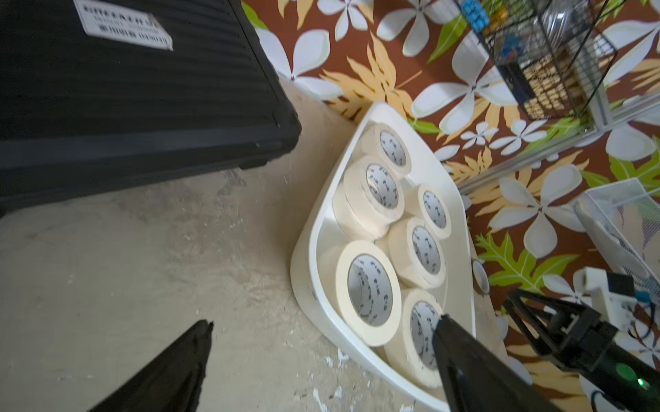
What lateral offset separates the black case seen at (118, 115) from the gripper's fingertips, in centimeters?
Left by 17.0 cm

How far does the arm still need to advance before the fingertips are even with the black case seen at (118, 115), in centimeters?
13.5 cm

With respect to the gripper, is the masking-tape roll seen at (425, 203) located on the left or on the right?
Right

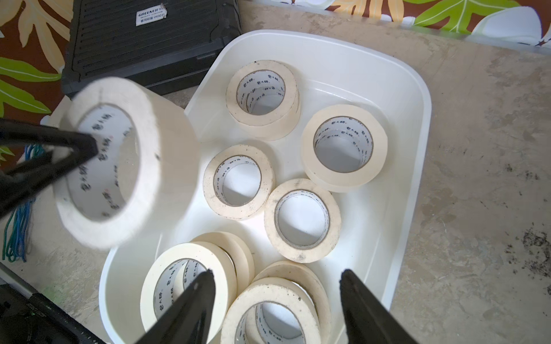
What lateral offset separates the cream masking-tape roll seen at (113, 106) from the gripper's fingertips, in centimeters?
Left by 11.7 cm

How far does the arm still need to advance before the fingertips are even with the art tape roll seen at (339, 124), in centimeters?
23.5 cm

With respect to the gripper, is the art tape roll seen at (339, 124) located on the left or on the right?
Right

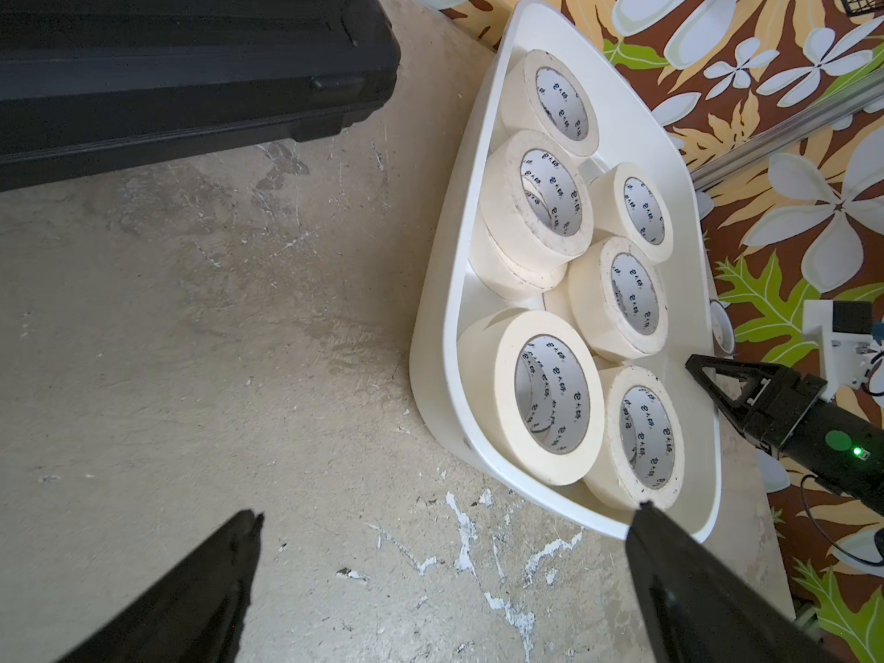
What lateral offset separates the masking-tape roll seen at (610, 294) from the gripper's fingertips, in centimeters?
Right by 14.3 cm

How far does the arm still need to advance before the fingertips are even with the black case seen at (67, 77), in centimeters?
12.4 cm

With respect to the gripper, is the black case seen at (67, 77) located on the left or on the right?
Left

